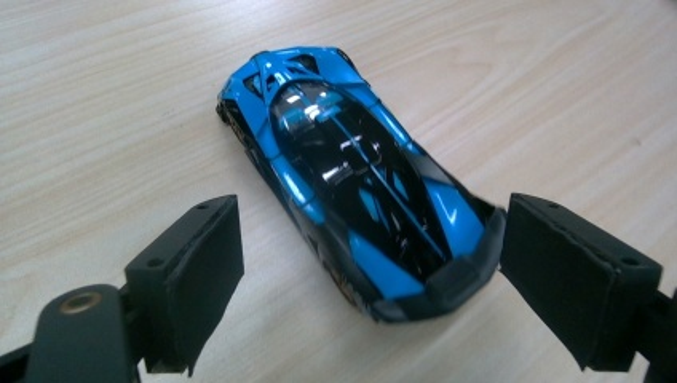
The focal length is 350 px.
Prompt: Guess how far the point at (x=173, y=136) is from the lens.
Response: Roughly 6.9 inches.

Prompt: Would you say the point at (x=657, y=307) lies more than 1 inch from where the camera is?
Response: Yep.

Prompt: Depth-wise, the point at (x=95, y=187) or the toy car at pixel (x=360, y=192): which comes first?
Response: The toy car at pixel (x=360, y=192).

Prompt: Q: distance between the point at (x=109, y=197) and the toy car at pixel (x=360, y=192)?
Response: Roughly 4.6 inches.

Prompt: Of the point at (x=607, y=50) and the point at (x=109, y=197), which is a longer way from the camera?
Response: The point at (x=607, y=50).

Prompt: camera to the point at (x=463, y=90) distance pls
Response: Roughly 8.1 inches.

